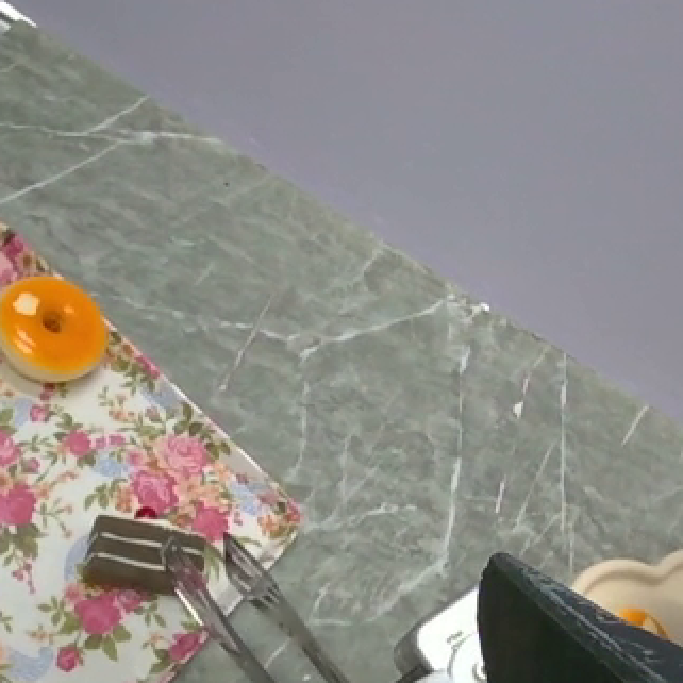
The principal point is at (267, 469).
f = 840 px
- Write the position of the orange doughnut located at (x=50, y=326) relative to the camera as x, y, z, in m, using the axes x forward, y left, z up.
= (0.516, 0.135, 0.088)
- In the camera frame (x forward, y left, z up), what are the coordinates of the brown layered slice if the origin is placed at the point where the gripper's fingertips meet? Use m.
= (0.323, 0.074, -0.027)
